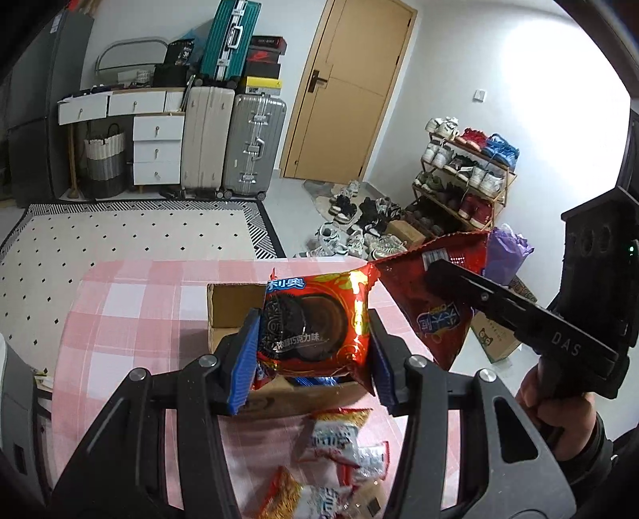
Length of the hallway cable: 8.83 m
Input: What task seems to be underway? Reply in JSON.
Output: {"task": "moving a snack packet with a gripper at a cardboard box"}
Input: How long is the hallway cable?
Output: The hallway cable is 8.83 m long.
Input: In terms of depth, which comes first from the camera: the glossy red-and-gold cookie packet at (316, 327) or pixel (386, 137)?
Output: the glossy red-and-gold cookie packet at (316, 327)
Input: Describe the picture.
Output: A gripper holds a shiny red snack packet over a cardboard box on a pink checked tablecloth, in a room with suitcases, a wooden door and a shoe rack.
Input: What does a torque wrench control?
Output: How tightly a fastener is turned
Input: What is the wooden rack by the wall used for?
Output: Storing shoes
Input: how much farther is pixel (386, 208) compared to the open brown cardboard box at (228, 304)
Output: 1.99 meters
